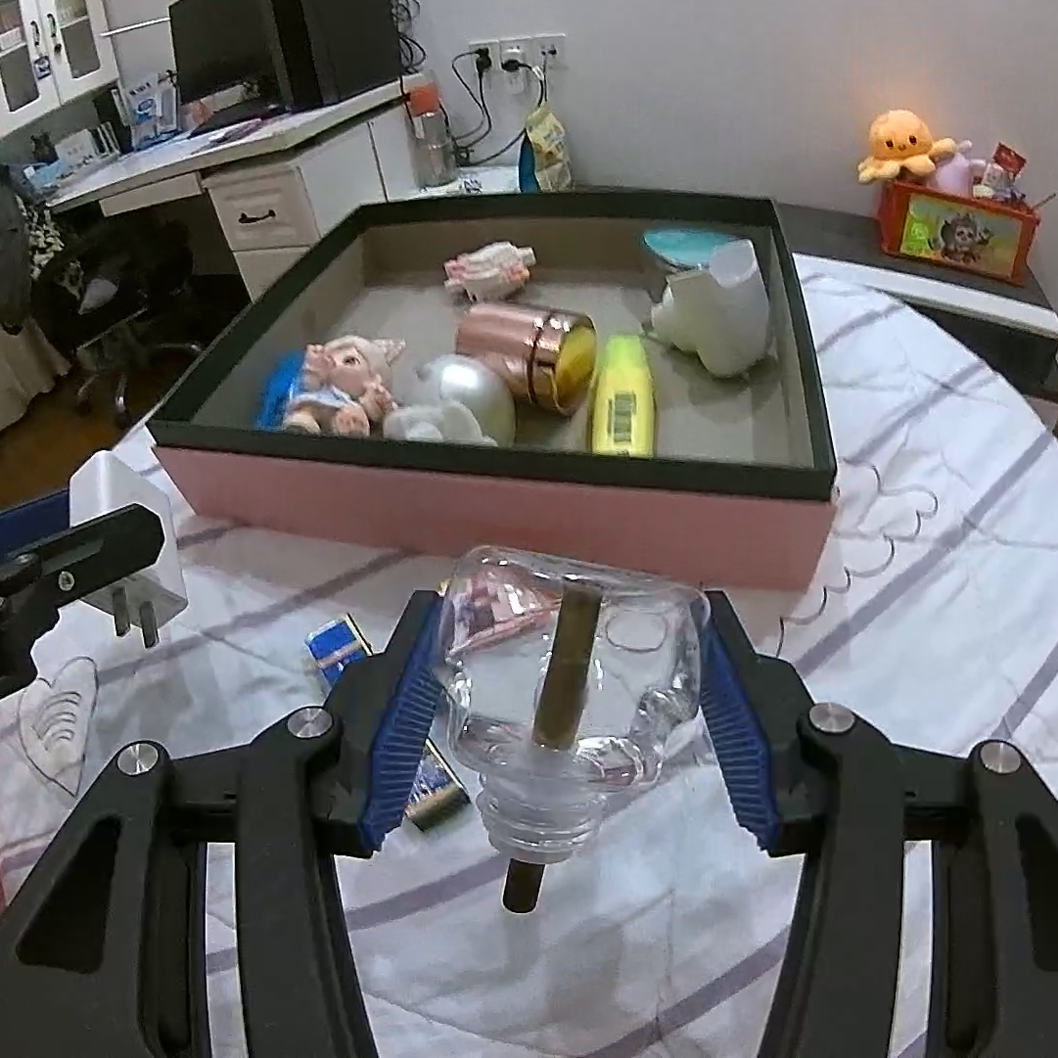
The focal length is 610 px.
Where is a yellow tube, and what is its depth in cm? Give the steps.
Position in the image: (622, 401)
Edges: (594, 394), (654, 397)
Apparent span = sqrt((654 - 594)^2 + (397 - 394)^2) = 60 px
True span ≈ 2.6 cm
Distance from the camera = focal length * true span / apparent span = 610 * 2.6 / 60 = 26.4 cm
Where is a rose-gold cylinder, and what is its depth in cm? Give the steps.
Position in the image: (519, 340)
Edges: (515, 396), (532, 306)
Apparent span = sqrt((532 - 515)^2 + (396 - 306)^2) = 92 px
True span ≈ 4.0 cm
Distance from the camera = focal length * true span / apparent span = 610 * 4.0 / 92 = 26.5 cm
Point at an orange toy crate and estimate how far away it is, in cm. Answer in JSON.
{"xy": [965, 234], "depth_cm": 92.5}
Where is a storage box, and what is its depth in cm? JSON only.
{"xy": [731, 503], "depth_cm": 17.9}
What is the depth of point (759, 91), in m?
1.081
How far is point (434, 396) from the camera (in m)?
0.227
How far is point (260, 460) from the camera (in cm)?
21.4
